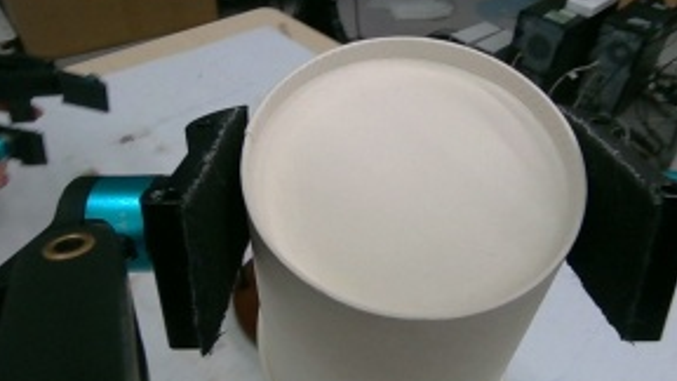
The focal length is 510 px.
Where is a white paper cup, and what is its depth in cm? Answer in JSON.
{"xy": [414, 172], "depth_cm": 9.2}
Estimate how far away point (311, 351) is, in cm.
9.2
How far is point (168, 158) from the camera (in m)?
0.52
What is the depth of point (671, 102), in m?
1.86
